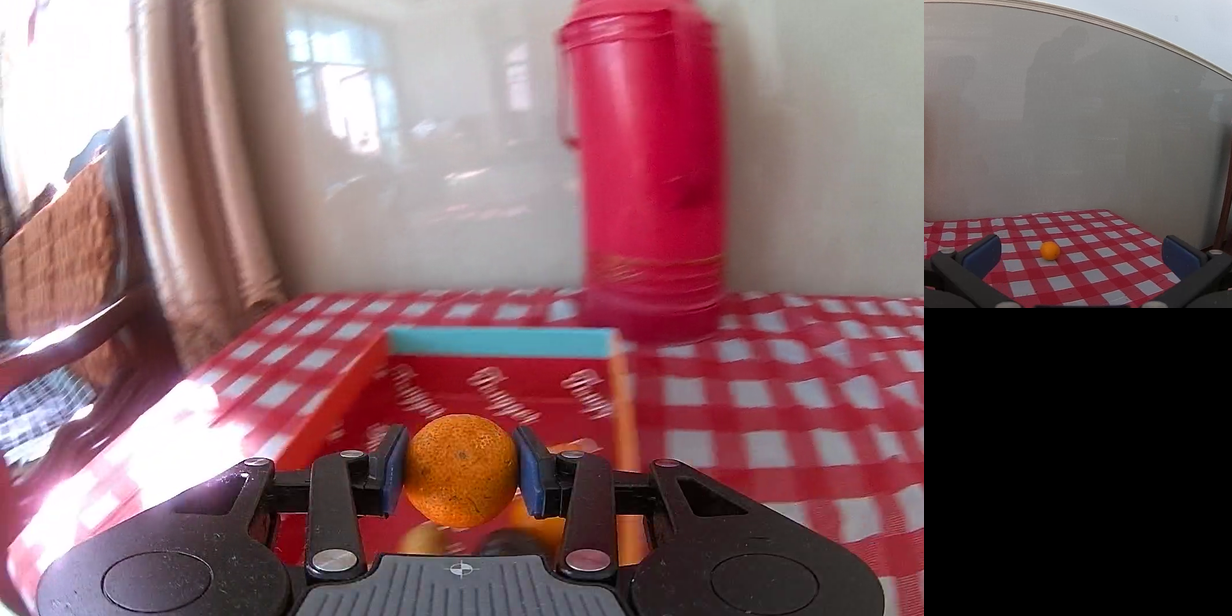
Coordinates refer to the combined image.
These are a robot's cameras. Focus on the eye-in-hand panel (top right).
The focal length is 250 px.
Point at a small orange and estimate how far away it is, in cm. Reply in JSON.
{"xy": [1050, 251], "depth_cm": 38.6}
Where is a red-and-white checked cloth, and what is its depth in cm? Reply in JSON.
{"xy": [1089, 272], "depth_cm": 36.5}
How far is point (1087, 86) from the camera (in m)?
0.625
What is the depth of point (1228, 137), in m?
0.953
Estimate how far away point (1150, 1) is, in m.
0.678
